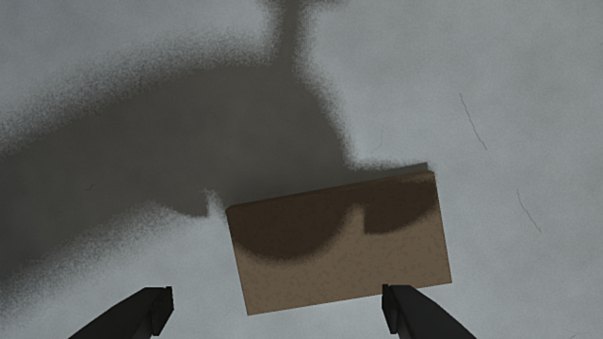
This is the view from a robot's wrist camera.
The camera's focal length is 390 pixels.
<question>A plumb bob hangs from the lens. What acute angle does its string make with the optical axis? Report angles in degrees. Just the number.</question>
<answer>6</answer>
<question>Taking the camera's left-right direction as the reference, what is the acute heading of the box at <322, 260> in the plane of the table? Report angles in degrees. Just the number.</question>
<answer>11</answer>
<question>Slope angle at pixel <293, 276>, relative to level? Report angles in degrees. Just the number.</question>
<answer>0</answer>
